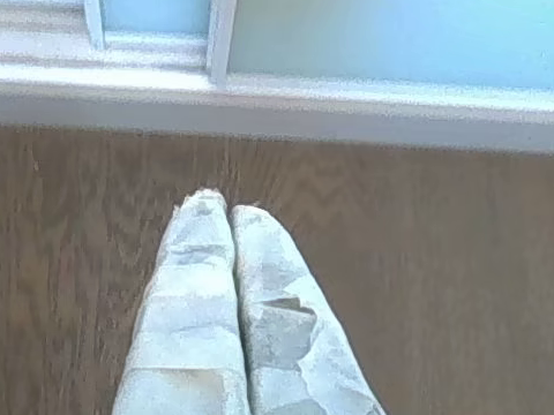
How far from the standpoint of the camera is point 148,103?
2.419ft

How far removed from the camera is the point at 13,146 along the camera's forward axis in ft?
2.429

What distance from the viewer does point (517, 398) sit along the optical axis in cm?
72.0

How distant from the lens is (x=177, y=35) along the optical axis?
0.716 metres

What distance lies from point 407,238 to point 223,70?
24.6cm

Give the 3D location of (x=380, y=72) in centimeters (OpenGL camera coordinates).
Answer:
(9.0, 12.3, -71.9)

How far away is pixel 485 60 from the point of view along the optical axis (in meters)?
0.708

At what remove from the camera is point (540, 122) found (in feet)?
2.593

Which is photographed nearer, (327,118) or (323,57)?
(323,57)

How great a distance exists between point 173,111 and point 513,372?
0.410 m

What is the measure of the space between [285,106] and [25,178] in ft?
0.880

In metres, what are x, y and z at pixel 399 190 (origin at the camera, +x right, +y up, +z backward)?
(0.120, 0.016, -0.788)

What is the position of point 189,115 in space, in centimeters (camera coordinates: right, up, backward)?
(-9.0, 9.2, -75.3)

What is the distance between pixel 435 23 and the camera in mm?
664

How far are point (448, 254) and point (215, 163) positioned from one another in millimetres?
247

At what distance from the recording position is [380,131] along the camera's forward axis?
31.08 inches

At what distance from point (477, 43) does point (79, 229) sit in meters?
0.398

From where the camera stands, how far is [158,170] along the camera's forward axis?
0.755 m

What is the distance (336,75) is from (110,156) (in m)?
0.236
